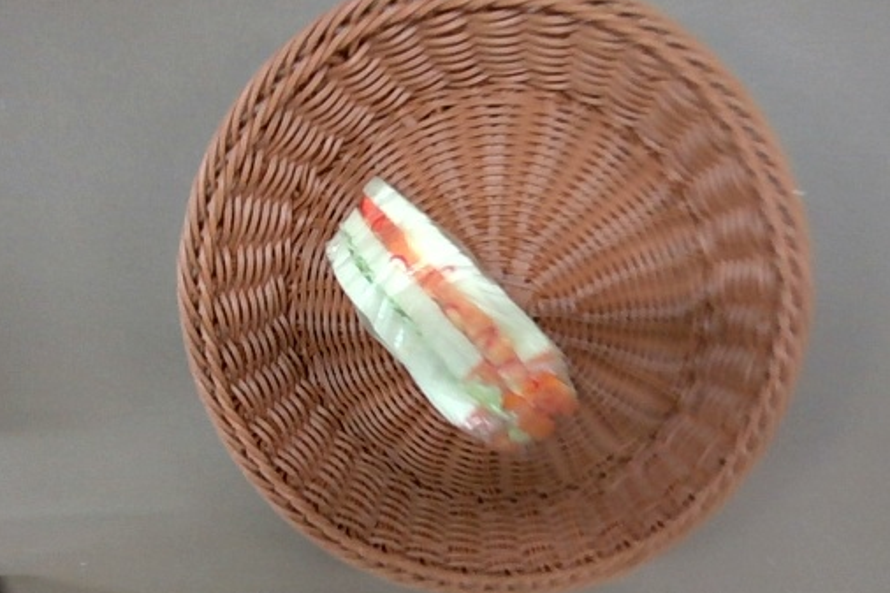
Suppose the length of the sandwich minus the length of the basket at pixel (669, 224) came out above zero. Must something have gone wrong? yes
Which would you need a smaller bag to carry, the sandwich or the basket at pixel (669, 224)? the sandwich
